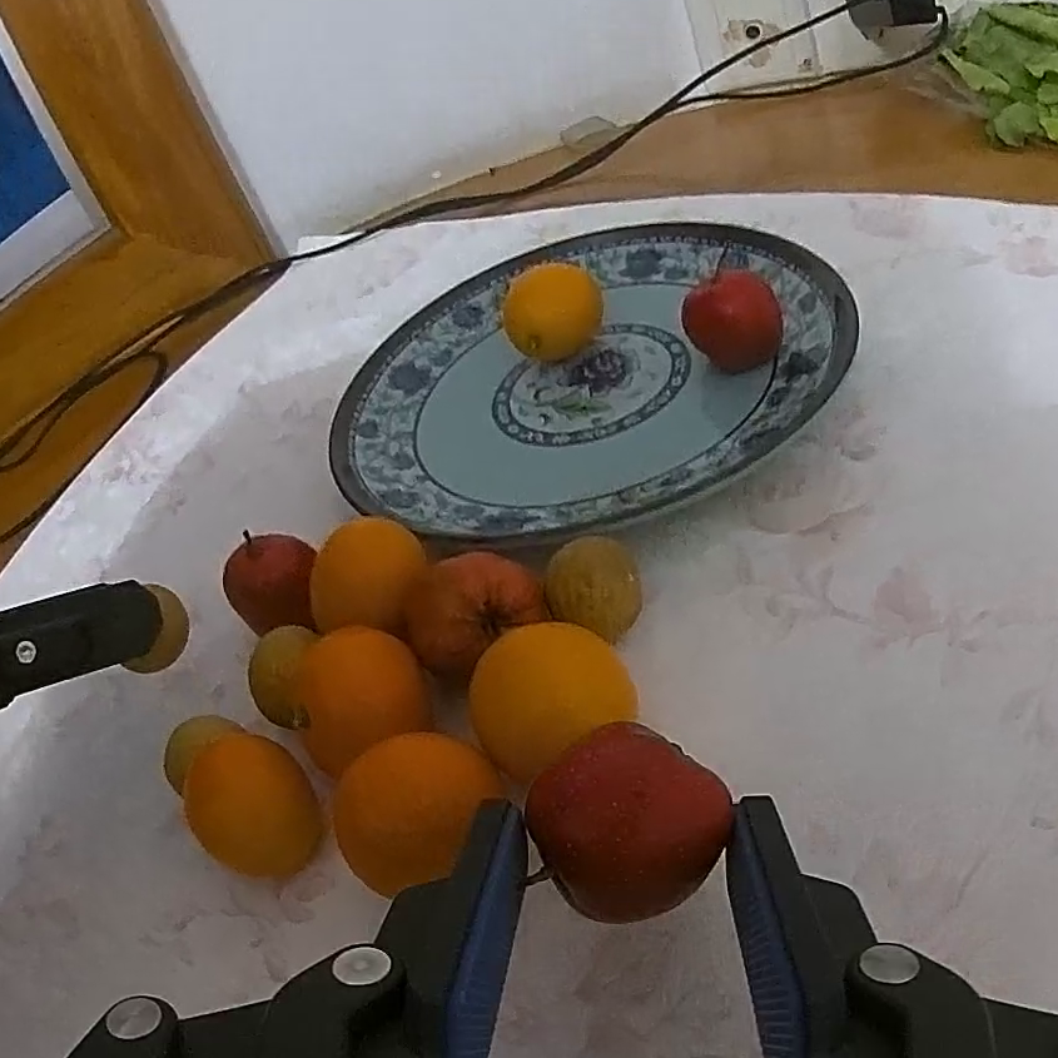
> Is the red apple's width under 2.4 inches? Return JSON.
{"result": true}
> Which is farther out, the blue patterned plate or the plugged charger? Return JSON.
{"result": "plugged charger"}
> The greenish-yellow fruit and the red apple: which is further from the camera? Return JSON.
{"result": "greenish-yellow fruit"}
